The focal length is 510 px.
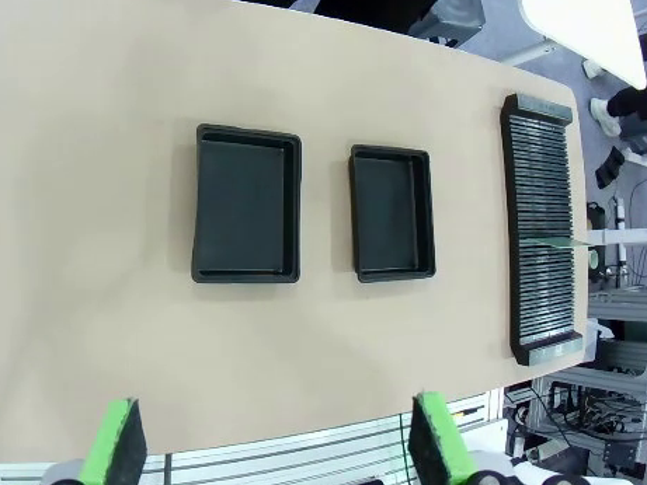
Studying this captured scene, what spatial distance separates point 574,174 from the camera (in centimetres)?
97.2

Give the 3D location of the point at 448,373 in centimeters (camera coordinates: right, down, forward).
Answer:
(20.7, 21.3, 79.4)

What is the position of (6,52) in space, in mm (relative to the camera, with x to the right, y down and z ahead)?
(-374, -232, 491)

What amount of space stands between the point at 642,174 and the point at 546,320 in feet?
8.929

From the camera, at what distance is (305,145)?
67.9cm

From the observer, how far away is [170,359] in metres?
0.584

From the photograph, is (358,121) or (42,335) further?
(358,121)

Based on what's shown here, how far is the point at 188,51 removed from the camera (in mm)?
603

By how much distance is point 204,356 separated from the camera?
0.605 m

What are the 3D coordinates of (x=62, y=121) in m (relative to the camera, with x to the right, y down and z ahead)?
(-0.303, -0.145, 0.526)

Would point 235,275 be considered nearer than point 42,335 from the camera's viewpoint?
No

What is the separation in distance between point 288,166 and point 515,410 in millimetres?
1878

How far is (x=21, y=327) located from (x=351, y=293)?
0.436m

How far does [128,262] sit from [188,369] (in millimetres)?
151

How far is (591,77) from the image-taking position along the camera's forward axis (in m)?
2.588

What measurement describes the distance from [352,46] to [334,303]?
0.380 m

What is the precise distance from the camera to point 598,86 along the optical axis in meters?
2.636

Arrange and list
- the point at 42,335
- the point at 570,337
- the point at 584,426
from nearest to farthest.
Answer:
the point at 42,335
the point at 570,337
the point at 584,426

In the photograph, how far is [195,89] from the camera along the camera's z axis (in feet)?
1.990

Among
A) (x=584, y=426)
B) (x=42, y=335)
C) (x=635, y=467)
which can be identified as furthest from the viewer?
(x=584, y=426)

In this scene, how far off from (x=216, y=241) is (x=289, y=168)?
0.440ft

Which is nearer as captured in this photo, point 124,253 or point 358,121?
point 124,253

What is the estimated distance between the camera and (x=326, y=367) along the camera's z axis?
68.6 cm
